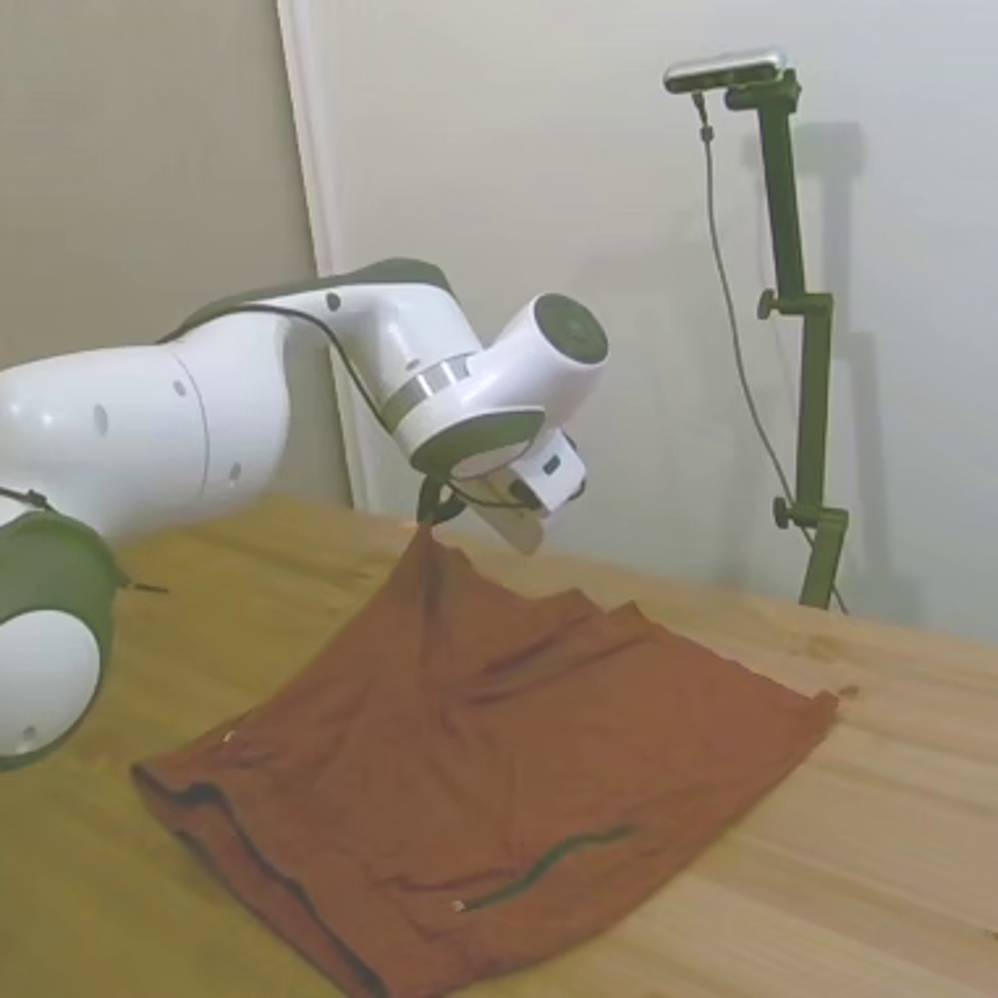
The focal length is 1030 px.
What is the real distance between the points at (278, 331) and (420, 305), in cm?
15.5
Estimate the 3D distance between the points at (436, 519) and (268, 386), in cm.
45.8
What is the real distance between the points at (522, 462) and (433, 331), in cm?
16.4
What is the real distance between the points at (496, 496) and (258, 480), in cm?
38.5
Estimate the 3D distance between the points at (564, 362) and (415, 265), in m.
0.14
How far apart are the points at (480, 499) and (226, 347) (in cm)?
39.9
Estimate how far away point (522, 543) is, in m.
0.94
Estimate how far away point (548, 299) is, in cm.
78.2
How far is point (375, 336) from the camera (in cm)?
77.8
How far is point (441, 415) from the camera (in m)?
0.74
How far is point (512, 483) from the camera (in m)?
0.87
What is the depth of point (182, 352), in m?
0.59
